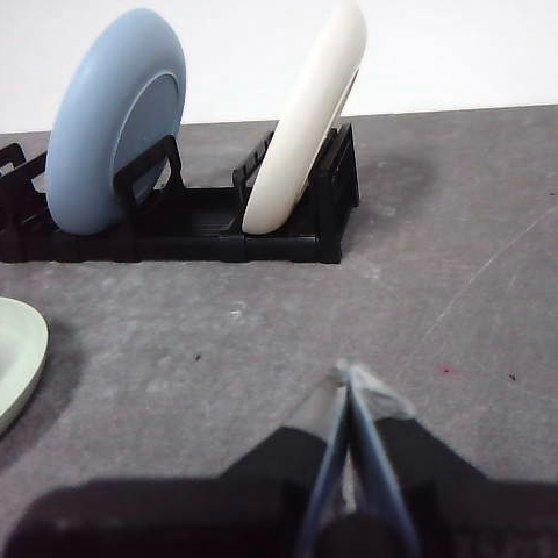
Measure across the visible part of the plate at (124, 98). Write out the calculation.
Real size ≈ 17.2 cm
Edges: (53, 216), (172, 30)
Size in the image = √((172 - 53)² + (216 - 30)²) = 221 px
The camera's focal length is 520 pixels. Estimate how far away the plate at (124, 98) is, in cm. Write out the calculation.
Depth = focal length · real size / size in the image = 520 · 17.2 / 221 = 40.5 cm
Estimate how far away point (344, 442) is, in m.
0.116
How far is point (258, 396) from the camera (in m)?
0.310
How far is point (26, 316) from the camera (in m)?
0.366
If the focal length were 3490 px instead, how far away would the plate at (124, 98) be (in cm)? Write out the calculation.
Depth = focal length · real size / size in the image = 3490 · 17.2 / 221 = 271.6 cm
